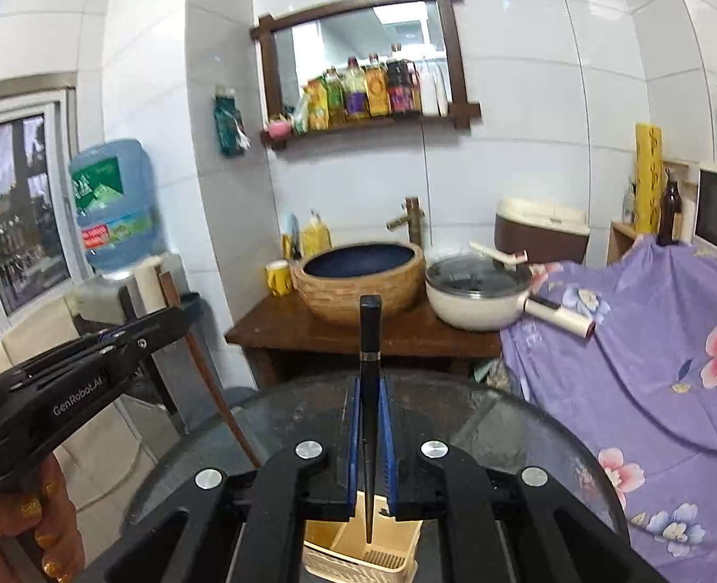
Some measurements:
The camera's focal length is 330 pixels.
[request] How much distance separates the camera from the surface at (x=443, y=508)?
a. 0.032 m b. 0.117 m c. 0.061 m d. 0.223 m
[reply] c
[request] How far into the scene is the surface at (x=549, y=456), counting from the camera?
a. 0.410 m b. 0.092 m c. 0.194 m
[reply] a
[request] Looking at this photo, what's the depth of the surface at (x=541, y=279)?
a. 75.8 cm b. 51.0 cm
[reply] a
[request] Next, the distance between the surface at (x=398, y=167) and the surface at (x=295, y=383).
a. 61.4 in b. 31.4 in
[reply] b
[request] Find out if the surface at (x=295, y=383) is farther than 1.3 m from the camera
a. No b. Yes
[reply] a
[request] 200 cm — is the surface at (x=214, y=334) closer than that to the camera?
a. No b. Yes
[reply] b
